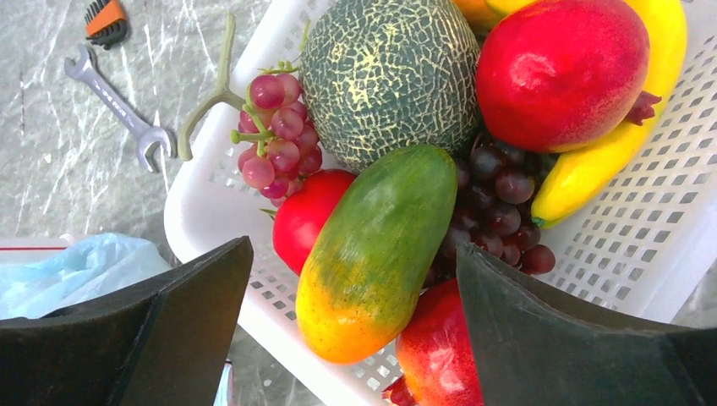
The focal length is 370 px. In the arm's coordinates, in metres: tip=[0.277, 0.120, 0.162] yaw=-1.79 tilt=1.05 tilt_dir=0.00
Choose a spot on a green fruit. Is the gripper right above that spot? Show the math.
Green fruit: at (374, 249)
Going straight down, the gripper lands at: (362, 247)
Error right in the image ≈ 0.005 m
Error up in the image ≈ -0.001 m
Image right, in the arm's axes = (cos(yaw), sin(yaw)) = (cos(-1.79), sin(-1.79)) = (-0.217, -0.976)
Image up, in the arm's axes = (-sin(yaw), cos(yaw)) = (0.976, -0.217)
Move = error right · image right + error up · image up = 0.005 · (-0.217, -0.976) + (-0.001) · (0.976, -0.217) = (-0.002, -0.005) m
Target = tip + move = (0.277, 0.120) + (-0.002, -0.005) = (0.275, 0.115) m
Length of the move = √((-0.002)² + (-0.005)²) = 0.005 m
Lined up (within 0.02 m)? 0.005 < 0.02, so yes
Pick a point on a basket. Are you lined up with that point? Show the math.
Basket: at (633, 247)
Going straight down, the gripper lands at: (362, 247)
Error right in the image ≈ 0.119 m
Error up in the image ≈ 0.000 m
Image right, in the arm's axes = (cos(yaw), sin(yaw)) = (cos(-1.79), sin(-1.79)) = (-0.217, -0.976)
Image up, in the arm's axes = (-sin(yaw), cos(yaw)) = (0.976, -0.217)
Move = error right · image right + error up · image up = 0.119 · (-0.217, -0.976) + 0.000 · (0.976, -0.217) = (-0.026, -0.116) m
Target = tip + move = (0.277, 0.120) + (-0.026, -0.116) = (0.251, 0.004) m
Length of the move = √((-0.026)² + (-0.116)²) = 0.119 m
Lined up (within 0.02 m)? 0.119 ≥ 0.02, so no
